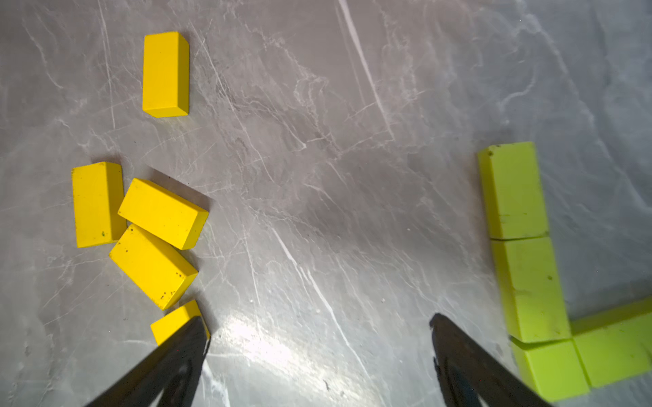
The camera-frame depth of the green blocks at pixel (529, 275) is 149 mm.
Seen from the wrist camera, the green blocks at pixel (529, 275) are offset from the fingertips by 137 mm right.
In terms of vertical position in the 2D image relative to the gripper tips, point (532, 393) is further down.
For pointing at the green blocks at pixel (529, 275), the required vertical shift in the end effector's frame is down.
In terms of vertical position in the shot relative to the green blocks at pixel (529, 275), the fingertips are further down.
